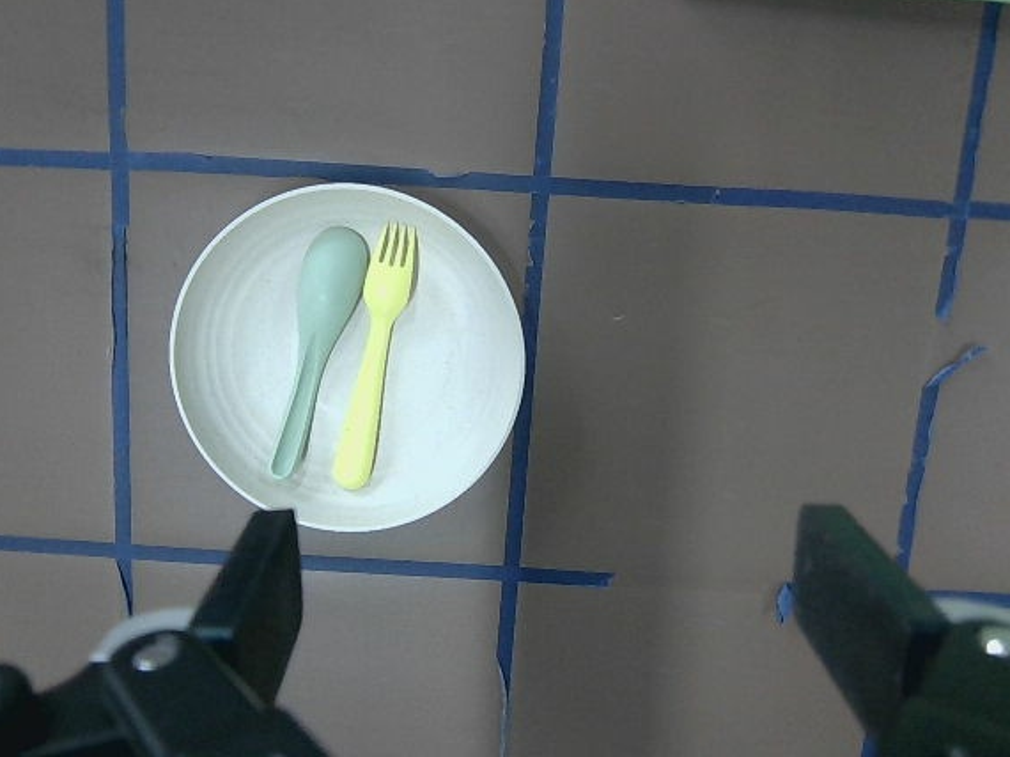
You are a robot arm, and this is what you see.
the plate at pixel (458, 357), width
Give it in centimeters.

19.9 centimeters.

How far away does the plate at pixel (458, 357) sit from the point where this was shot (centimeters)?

48.5 centimeters.

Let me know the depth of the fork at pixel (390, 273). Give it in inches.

18.2 inches.

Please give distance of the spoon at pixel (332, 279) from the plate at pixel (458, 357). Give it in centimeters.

8.5 centimeters.

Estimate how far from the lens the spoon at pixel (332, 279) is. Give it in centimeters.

46.2 centimeters.

